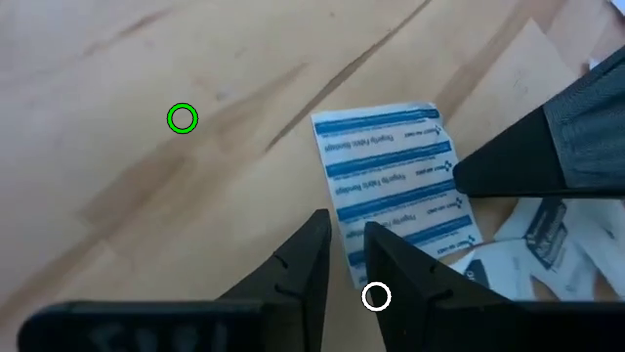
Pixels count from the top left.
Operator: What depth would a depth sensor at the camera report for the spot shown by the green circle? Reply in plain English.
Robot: From the look of it, the spot shown by the green circle is 10.8 cm from the camera.
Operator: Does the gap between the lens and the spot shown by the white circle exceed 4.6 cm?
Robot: Yep
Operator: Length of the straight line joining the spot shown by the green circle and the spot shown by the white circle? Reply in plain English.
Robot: The vector from the spot shown by the green circle to the spot shown by the white circle has a length of 8.5 cm.
